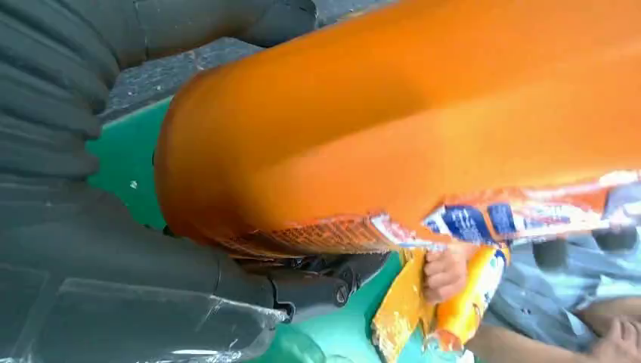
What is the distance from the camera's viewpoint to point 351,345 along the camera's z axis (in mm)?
403

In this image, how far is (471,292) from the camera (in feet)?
1.898

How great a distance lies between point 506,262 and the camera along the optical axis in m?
0.682
